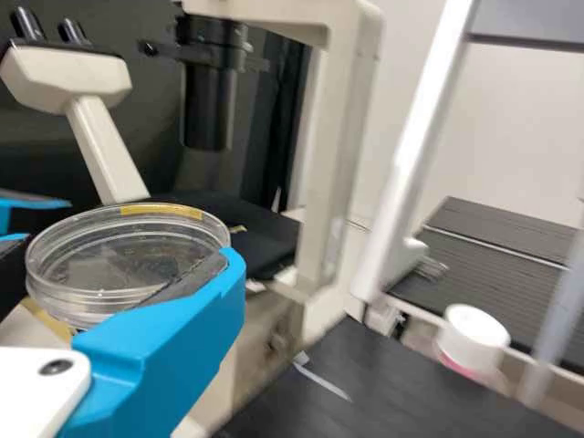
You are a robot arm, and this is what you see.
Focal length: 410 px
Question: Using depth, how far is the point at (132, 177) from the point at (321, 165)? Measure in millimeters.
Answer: 263

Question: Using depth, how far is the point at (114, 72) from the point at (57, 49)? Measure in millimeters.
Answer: 65

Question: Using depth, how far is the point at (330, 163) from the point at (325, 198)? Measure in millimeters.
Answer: 26

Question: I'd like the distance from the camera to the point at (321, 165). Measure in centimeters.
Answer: 28.9

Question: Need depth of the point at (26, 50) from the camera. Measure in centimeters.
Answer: 41.0

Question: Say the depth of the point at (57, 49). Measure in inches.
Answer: 17.2

